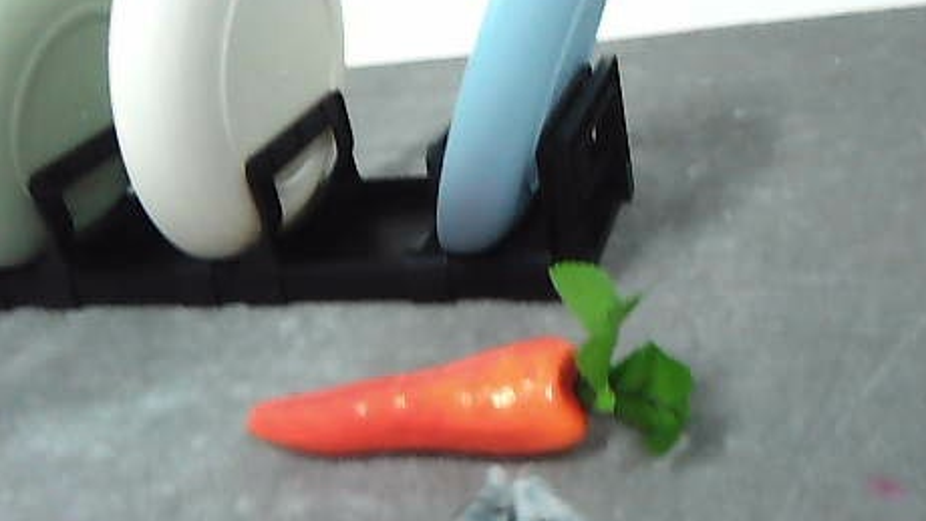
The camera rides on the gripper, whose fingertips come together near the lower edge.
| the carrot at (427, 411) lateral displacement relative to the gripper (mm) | 31 to the left |
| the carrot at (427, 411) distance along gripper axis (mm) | 181 |
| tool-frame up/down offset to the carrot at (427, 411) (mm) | 76 down |
